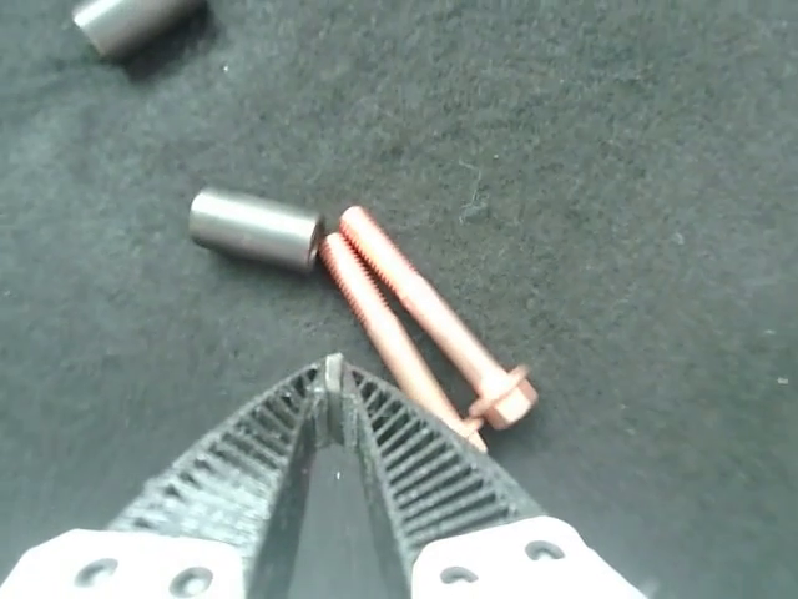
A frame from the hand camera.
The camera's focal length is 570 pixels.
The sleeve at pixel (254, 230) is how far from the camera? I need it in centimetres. The camera sees the sleeve at pixel (254, 230) at a depth of 15.7 centimetres.
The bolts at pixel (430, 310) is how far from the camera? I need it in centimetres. The camera sees the bolts at pixel (430, 310) at a depth of 15.8 centimetres.
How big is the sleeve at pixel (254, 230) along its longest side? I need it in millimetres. The longest measurement of the sleeve at pixel (254, 230) is around 36 millimetres.
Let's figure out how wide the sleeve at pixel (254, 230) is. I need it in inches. Side to side, the width of the sleeve at pixel (254, 230) is about 0.7 inches.
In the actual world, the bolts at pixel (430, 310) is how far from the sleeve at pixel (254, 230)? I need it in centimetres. The straight-line distance between the bolts at pixel (430, 310) and the sleeve at pixel (254, 230) is 5.3 centimetres.
